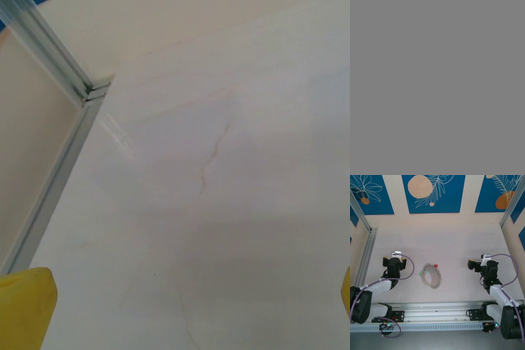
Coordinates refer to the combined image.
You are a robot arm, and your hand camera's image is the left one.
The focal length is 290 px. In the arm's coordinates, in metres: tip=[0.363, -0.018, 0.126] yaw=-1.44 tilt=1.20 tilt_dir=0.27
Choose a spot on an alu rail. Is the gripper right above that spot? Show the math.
Alu rail: pixel (55, 176)
Spot straight below the gripper: (261, 348)
Error right in the image ≈ -0.261 m
Error up in the image ≈ 0.233 m
Image right, in the arm's axes = (cos(yaw), sin(yaw)) = (cos(-1.44), sin(-1.44)) = (0.130, -0.991)
Image up, in the arm's axes = (-sin(yaw), cos(yaw)) = (0.991, 0.130)
Move = error right × image right + error up × image up = -0.261 × (0.130, -0.991) + 0.233 × (0.991, 0.130) = (0.197, 0.289) m
New position = tip + move = (0.363, -0.018) + (0.197, 0.289) = (0.560, 0.271) m
Distance to move = √(0.197² + 0.289²) = 0.350 m
Lined up (within 0.02 m)? 0.350 ≥ 0.02, so no
